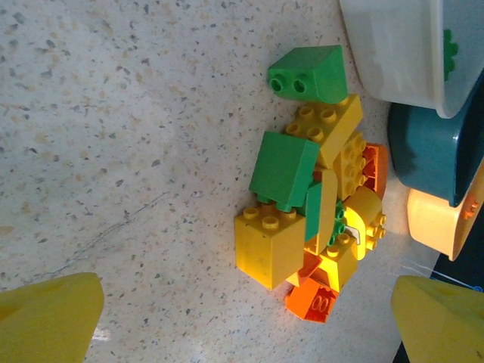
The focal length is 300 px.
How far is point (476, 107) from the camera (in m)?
0.400
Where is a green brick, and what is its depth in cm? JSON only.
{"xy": [310, 209], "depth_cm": 18.3}
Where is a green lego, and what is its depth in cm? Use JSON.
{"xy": [310, 75], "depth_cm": 15.1}
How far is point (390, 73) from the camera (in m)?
0.204
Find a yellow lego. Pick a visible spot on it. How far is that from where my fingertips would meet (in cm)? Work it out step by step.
Where the fingertips would meet: at (245, 289), depth ≈ 9.3 cm
Yellow lego: at (321, 122), depth ≈ 18.2 cm
Forward = object depth - fingertip depth = 18.2 - 9.3 = 8.9 cm
Right of the fingertips ≈ 4.8 cm
Down from the fingertips ≈ -7.0 cm
Straight-line distance = √(forward² + right² + down²) = √(8.9² + 4.8² + (-7.0)²) = 12.3 cm
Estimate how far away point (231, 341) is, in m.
0.216
